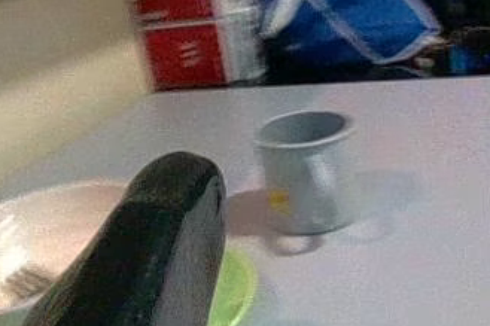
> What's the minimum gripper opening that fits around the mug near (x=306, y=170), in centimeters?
about 6.5cm
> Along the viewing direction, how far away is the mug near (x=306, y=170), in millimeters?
about 435mm
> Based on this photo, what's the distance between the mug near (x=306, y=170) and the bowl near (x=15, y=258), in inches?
about 8.1in
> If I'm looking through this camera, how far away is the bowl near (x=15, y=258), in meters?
about 0.404m
